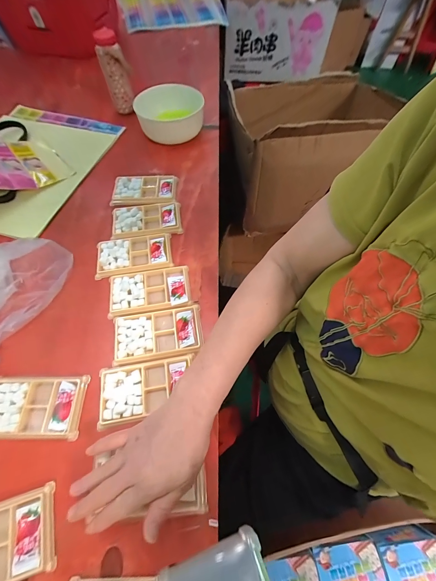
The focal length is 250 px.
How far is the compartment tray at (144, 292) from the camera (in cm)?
41.9
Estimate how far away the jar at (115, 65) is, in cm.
62.2
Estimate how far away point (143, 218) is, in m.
0.483
